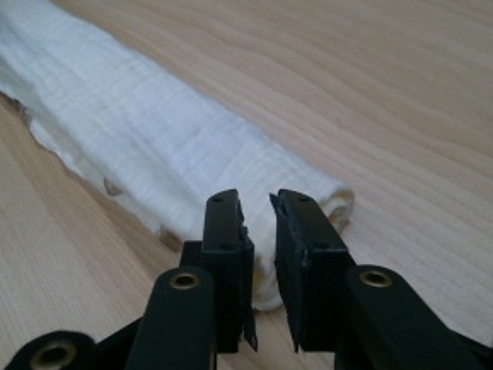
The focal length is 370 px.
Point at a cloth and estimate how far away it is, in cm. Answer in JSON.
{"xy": [145, 137], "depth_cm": 17.9}
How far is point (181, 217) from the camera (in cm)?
14.2
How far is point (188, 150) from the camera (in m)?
0.171
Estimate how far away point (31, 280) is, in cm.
16.3
